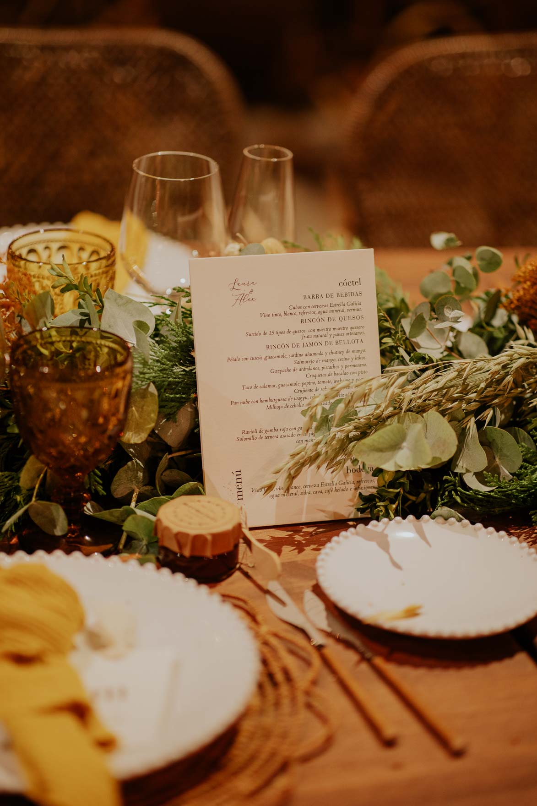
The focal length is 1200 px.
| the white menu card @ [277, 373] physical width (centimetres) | 14.1 |
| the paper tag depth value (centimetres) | 69.6 |
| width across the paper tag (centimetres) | 5.3 |
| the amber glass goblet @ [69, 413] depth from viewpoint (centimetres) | 80.6 |
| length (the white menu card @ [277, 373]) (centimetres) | 21.1 |
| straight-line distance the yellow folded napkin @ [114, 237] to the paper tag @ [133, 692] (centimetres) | 64.5 |
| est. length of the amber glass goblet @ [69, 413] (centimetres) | 15.3 |
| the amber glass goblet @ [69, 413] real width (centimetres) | 7.6 |
